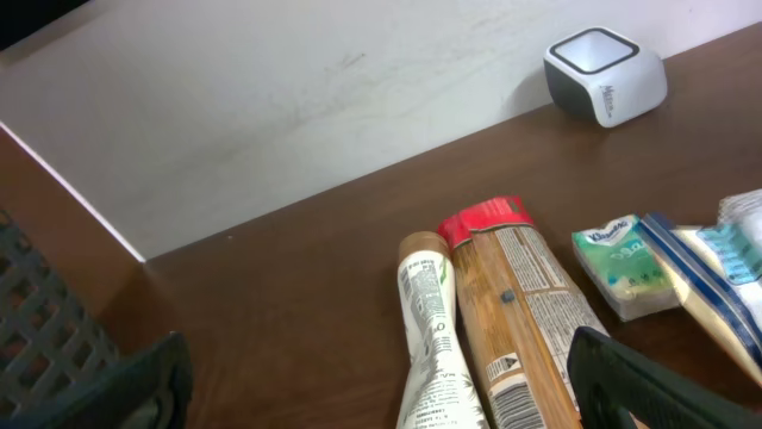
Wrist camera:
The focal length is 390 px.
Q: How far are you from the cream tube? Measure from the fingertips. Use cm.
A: 14.8 centimetres.
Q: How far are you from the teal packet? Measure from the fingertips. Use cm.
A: 23.9 centimetres.
